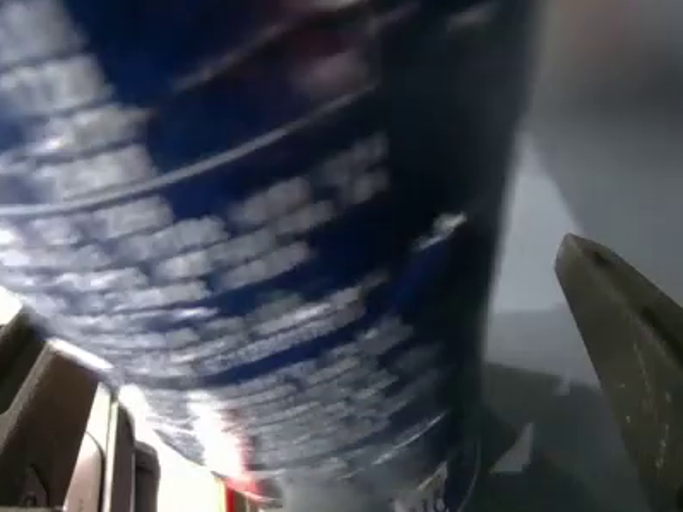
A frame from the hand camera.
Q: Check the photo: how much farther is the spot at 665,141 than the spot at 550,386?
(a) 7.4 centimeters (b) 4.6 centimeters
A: (b) 4.6 centimeters
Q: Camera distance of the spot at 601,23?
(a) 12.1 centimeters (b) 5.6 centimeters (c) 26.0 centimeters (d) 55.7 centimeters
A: (c) 26.0 centimeters
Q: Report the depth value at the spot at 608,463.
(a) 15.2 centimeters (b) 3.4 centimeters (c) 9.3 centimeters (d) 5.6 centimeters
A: (a) 15.2 centimeters
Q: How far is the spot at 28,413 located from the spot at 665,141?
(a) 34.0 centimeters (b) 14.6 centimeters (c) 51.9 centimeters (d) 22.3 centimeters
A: (d) 22.3 centimeters
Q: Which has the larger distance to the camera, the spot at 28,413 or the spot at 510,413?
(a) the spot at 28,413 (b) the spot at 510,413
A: (b) the spot at 510,413
